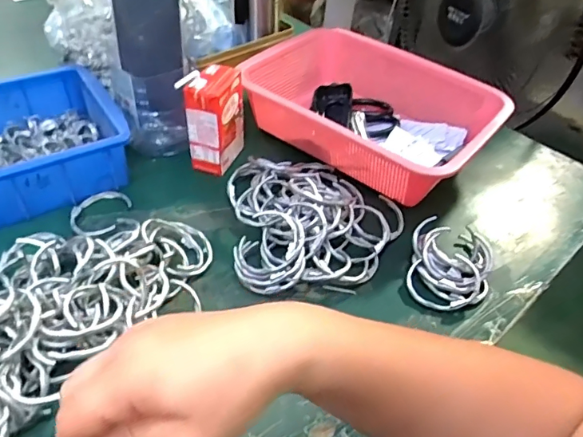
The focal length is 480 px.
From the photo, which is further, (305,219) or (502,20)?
(502,20)

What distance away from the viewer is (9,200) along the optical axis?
475 mm

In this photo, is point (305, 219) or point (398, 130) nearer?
point (305, 219)

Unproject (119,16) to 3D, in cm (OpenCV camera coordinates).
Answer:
(-19.1, -22.5, 53.4)

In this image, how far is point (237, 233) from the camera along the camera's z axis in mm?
505

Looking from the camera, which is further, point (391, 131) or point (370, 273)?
point (391, 131)

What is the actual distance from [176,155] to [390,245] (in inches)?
11.27

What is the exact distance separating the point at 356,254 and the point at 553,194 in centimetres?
25.5

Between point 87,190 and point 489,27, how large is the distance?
2.021 ft

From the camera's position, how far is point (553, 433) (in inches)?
10.93

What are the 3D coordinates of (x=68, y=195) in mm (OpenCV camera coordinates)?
(-236, -24, 510)

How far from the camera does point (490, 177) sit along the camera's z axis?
59.5cm

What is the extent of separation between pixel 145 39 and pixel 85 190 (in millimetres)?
183

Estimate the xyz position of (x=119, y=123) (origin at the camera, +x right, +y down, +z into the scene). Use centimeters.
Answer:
(-18.4, -10.2, 51.5)

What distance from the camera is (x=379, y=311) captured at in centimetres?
45.2

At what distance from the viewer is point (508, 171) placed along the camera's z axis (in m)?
0.61

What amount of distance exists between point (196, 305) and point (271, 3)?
486 mm

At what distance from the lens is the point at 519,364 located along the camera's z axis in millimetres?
295

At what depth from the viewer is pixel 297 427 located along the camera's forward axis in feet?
1.20

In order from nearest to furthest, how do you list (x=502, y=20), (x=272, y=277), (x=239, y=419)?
(x=239, y=419) < (x=272, y=277) < (x=502, y=20)

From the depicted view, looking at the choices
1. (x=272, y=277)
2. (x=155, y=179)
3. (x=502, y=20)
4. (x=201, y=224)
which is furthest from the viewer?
(x=502, y=20)

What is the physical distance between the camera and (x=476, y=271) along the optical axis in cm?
46.2

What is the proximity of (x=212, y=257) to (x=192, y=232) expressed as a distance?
0.04 m
